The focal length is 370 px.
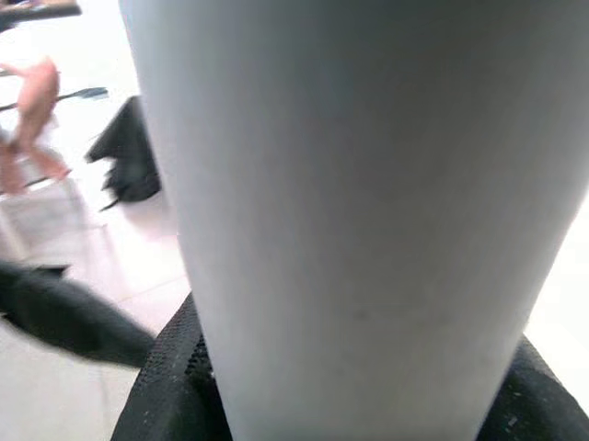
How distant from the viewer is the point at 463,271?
0.05 metres

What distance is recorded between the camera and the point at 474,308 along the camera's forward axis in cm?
5.1

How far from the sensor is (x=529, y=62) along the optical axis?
0.119 ft

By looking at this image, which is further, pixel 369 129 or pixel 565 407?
pixel 565 407

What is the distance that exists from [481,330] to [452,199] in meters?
0.02

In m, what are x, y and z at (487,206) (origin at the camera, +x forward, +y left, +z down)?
(0.043, -0.022, -0.001)

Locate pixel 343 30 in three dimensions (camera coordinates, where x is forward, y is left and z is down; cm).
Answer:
(3.5, -0.5, -1.8)

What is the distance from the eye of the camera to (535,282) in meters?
0.05

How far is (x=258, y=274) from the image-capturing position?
5.0 centimetres

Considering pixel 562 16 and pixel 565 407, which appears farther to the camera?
pixel 565 407

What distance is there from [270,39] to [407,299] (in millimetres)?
35

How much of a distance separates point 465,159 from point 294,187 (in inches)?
0.74

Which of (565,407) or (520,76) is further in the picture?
(565,407)

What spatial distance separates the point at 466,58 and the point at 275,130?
0.02m

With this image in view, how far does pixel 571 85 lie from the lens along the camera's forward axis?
0.125 feet

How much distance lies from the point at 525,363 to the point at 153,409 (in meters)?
0.06

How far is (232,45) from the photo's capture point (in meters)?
0.04

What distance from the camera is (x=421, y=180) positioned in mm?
41

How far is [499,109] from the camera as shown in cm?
3.8

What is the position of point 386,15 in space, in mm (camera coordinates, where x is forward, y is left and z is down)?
(34, -8, -19)
